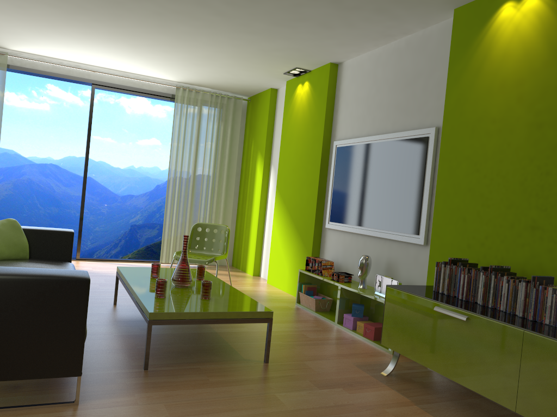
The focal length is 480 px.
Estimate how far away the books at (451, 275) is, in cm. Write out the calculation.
Endpoints: (466, 258), (445, 294)
True size ≈ 27.0 cm
Apparent size = √((466 - 445)² + (294 - 258)²) = 42 px
Distance from the camera = focal length × true size / apparent size = 480 × 27.0 / 42 = 308.6 cm
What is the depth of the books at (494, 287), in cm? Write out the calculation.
Endpoints: (499, 265), (497, 308)
True size ≈ 25.3 cm
Apparent size = √((499 - 497)² + (308 - 265)²) = 43 px
Distance from the camera = focal length × true size / apparent size = 480 × 25.3 / 43 = 282.4 cm
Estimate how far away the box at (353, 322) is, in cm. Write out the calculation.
Endpoints: (343, 315), (368, 320)
True size ≈ 22.4 cm
Apparent size = √((368 - 343)² + (320 - 315)²) = 25 px
Distance from the camera = focal length × true size / apparent size = 480 × 22.4 / 25 = 430.1 cm
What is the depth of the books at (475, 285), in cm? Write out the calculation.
Endpoints: (476, 268), (473, 302)
True size ≈ 20.5 cm
Apparent size = √((476 - 473)² + (302 - 268)²) = 34 px
Distance from the camera = focal length × true size / apparent size = 480 × 20.5 / 34 = 289.4 cm
